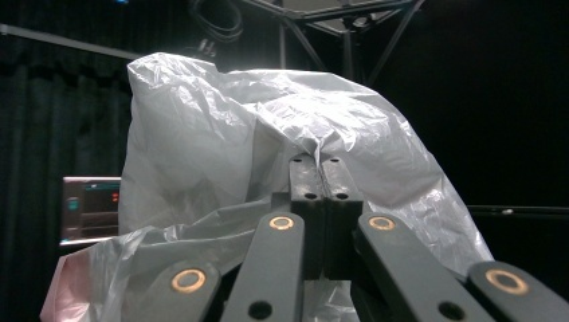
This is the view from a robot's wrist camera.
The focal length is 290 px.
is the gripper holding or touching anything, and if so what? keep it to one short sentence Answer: it's pinching a piece of thin, see-through plastic that looks like a bag.
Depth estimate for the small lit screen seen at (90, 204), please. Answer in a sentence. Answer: From where the picture was taken, the small lit screen seen at (90, 204) is about 1.51 metres away.
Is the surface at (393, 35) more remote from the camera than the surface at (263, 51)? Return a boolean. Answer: False
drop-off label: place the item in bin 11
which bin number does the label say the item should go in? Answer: bin 11
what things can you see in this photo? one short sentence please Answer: there's a clear plastic bag, a dark gripper, a lit screen, a dark curtain, a coiled cable and some metal framework overhead.
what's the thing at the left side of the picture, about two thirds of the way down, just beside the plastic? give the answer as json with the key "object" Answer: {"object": "screen"}
